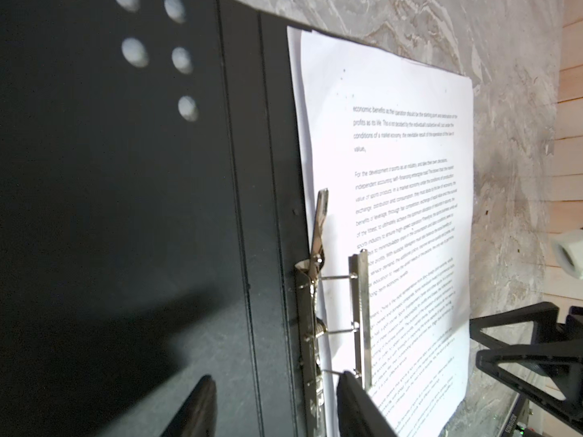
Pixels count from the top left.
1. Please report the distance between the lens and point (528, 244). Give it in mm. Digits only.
470
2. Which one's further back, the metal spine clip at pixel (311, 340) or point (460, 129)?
point (460, 129)
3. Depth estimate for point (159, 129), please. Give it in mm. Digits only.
92
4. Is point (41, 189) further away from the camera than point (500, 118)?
No.
